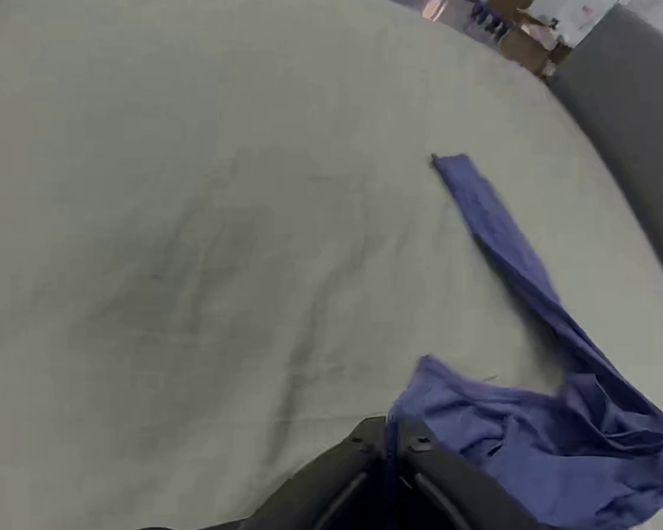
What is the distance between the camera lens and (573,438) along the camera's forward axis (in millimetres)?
255

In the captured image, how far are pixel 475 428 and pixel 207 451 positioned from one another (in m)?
0.188

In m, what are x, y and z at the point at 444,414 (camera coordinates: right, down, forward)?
(0.078, 0.108, 0.216)

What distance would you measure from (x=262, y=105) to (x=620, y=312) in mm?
640

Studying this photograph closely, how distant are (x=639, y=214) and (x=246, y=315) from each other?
1.114 meters

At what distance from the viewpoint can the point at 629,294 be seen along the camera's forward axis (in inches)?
18.59

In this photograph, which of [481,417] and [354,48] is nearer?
[481,417]

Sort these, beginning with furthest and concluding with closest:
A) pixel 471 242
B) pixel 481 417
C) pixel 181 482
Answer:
pixel 471 242 > pixel 481 417 > pixel 181 482

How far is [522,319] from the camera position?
0.333m

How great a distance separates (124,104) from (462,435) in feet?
1.460

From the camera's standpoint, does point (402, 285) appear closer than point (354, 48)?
Yes

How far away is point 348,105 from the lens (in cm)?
42.5

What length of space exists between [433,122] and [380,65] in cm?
15.9

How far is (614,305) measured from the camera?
0.429 meters

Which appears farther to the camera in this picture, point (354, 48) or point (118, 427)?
point (354, 48)

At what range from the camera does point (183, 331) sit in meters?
0.223

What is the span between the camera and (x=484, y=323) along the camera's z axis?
0.312m

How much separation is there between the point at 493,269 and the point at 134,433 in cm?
37.8

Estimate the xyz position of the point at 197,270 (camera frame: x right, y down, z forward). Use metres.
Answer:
(-0.103, 0.004, 0.249)

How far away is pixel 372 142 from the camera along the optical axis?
0.398 meters

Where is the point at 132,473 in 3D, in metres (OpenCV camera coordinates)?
(-0.132, 0.128, 0.165)

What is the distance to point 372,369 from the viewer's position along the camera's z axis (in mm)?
253

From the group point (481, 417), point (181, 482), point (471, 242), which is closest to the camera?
point (181, 482)
